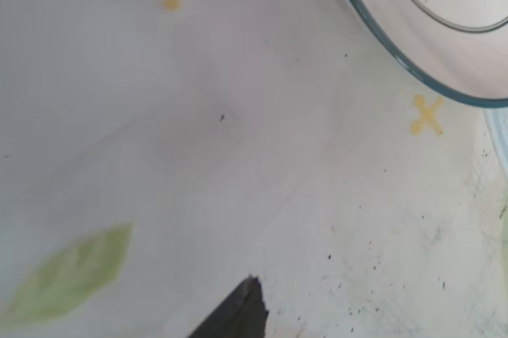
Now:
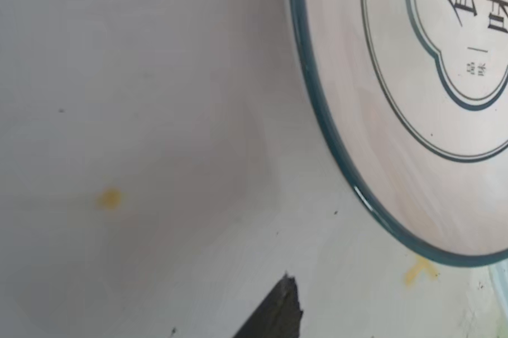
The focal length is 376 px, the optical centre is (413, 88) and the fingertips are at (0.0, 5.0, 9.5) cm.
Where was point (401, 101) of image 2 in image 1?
out of view
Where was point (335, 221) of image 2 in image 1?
[345, 63]
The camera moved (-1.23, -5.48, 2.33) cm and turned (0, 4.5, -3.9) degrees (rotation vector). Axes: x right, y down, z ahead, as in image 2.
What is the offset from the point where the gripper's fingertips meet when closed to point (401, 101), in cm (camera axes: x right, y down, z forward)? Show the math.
Match in image 1: out of view, so can't triangulate
Depth by eye ≈ 14.2 cm
Right of the camera = (x − centre x) × depth ÷ focal length = (401 − 413) × 14.2 ÷ 376 = -0.5 cm
Down from the camera = (y − centre y) × depth ÷ focal length = (101 − 88) × 14.2 ÷ 376 = 0.5 cm
Offset = (right, down, depth) − fingertips = (-0.5, 0.5, 14.2) − (0.0, 5.0, 9.5) = (-0.5, -4.5, 4.7) cm
Between the fingers? no
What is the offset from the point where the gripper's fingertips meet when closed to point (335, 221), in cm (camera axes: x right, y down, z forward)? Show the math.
Match in image 1: (345, 63)
Lens distortion: small
Corrected for the turn = (345, 63) rotated by (0, -4.5, 3.9) degrees = (316, 57)
Parallax in y = 57 − 221 = -164 px
Pixels from centre = 57 − 88 = -31 px
Depth = (focal length × move down − pixels from centre × move ahead) ÷ parallax = (376 × (-5.48) − (-31) × 2.33) ÷ (-164) = (-2060.48 − (-72.23)) ÷ (-164) = -1988.25 ÷ (-164) = 12.1 cm
Right of the camera ≈ -2.5 cm
Down from the camera ≈ 4.0 cm
Offset = (right, down, depth) − fingertips = (-2.5, 4.0, 12.1) − (0.0, 5.0, 9.5) = (-2.5, -1.0, 2.6) cm
Between the fingers? no
